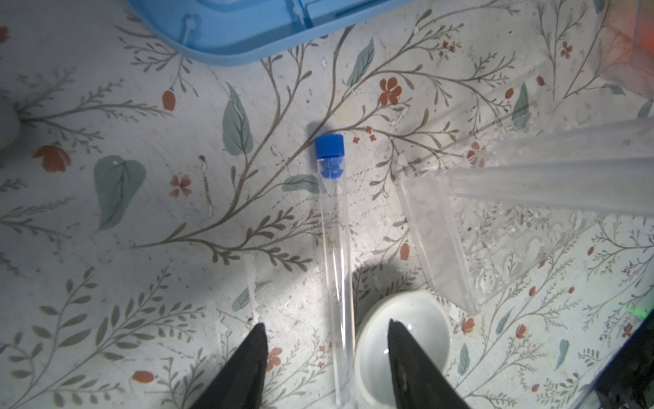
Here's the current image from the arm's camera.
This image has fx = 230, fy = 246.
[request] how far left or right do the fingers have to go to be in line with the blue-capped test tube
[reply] right: 0.003 m
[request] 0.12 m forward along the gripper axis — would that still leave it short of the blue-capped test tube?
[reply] nope
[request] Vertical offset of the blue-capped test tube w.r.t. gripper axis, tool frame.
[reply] up: 0.058 m
